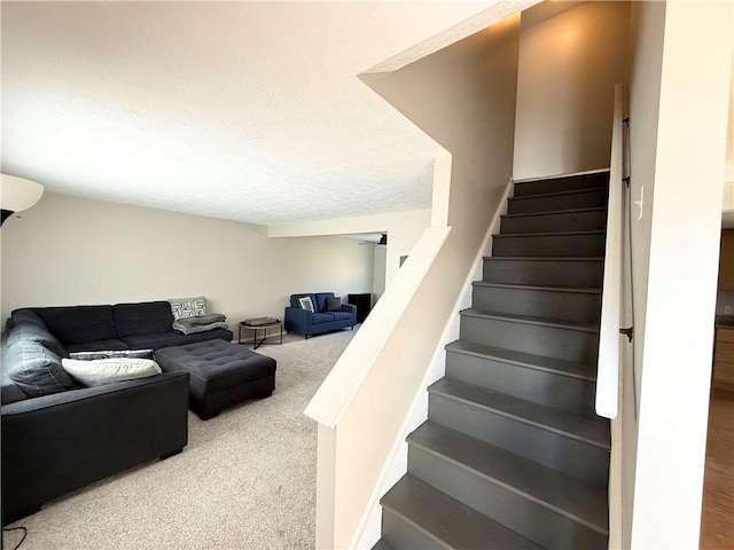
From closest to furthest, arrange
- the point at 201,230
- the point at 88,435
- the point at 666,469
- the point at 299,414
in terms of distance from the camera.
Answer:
the point at 666,469
the point at 88,435
the point at 299,414
the point at 201,230

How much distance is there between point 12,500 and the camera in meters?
1.52

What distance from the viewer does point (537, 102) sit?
3.30 m

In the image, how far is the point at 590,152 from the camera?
3.13m

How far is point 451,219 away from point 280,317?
15.8ft

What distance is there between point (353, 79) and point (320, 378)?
3.31 meters

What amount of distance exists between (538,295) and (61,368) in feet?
10.2

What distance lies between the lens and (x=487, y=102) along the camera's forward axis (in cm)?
241

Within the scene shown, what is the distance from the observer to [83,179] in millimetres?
2674

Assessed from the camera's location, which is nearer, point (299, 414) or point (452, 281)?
point (452, 281)

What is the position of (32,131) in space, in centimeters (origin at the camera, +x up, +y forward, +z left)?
(81, 165, 187)

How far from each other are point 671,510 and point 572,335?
1079mm

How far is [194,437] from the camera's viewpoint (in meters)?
2.37

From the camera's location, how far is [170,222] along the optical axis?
4418 millimetres

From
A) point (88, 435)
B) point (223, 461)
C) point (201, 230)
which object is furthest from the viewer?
point (201, 230)

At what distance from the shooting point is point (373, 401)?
1305mm

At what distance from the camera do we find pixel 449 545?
1162mm

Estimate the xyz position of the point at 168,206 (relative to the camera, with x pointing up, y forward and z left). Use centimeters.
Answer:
(90, 389, 262)

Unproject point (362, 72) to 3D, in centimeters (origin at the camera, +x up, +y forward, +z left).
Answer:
(78, 114, 2)

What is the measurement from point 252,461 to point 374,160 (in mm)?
2280

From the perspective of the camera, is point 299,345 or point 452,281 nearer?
point 452,281

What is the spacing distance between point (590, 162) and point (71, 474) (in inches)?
194
